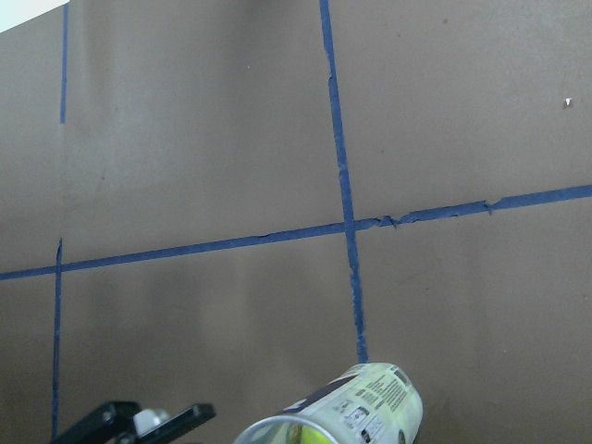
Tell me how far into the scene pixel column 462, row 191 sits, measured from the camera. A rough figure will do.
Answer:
approximately 39 centimeters
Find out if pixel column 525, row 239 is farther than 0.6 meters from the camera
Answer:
no
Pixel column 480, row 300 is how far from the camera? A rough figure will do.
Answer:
approximately 37 centimeters
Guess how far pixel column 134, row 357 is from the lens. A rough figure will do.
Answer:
approximately 50 centimeters
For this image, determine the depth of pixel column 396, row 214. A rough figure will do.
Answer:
approximately 41 centimeters
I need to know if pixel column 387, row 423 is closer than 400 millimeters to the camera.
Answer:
yes
